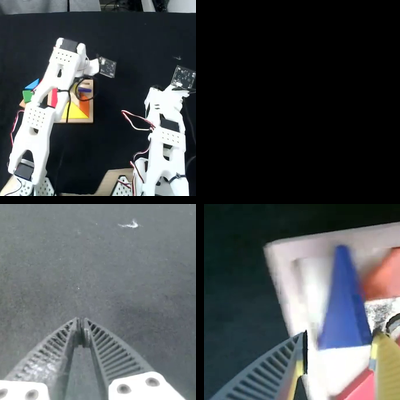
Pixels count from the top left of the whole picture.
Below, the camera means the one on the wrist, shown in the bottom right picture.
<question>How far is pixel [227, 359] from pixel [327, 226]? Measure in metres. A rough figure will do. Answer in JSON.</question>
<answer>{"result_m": 0.11}</answer>
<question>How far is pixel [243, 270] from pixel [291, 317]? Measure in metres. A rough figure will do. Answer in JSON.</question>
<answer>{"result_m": 0.04}</answer>
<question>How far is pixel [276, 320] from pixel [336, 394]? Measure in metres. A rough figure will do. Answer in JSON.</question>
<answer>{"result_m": 0.06}</answer>
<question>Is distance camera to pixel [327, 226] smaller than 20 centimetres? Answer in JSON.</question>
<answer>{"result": true}</answer>
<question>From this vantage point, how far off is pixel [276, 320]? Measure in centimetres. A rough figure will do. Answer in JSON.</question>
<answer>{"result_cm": 15}</answer>
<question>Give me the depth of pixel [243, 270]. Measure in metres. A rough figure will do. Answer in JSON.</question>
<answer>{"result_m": 0.14}</answer>
